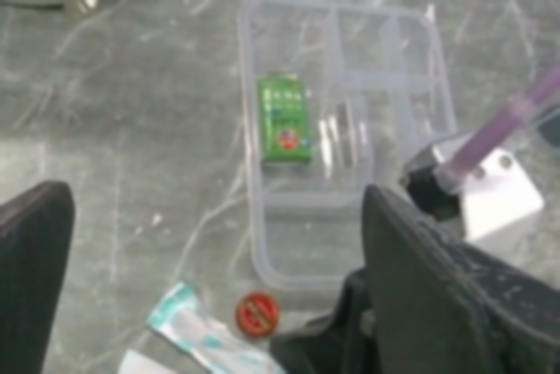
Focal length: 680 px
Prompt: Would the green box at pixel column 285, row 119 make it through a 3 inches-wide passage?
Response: yes

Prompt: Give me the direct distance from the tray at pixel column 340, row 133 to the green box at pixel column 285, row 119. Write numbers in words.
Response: two inches

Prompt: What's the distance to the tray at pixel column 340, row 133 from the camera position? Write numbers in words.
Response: nineteen inches

